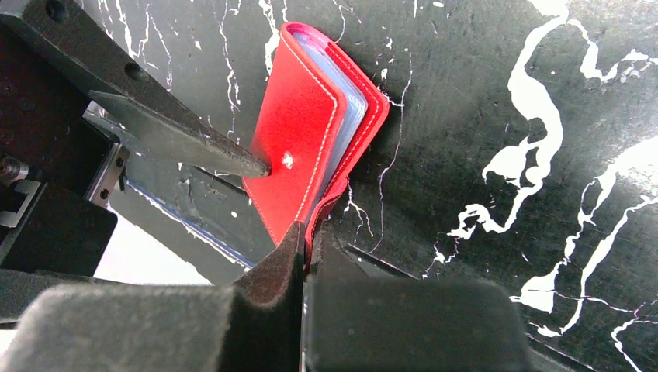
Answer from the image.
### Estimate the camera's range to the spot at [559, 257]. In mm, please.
That's 141mm.

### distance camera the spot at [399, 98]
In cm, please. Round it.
I'd estimate 16cm.

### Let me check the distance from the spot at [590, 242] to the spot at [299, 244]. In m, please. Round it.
Estimated: 0.12m.

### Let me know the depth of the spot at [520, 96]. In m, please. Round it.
The depth is 0.13m.

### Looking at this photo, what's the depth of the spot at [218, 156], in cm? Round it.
Around 18cm.

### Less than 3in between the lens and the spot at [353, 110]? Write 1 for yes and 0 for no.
0

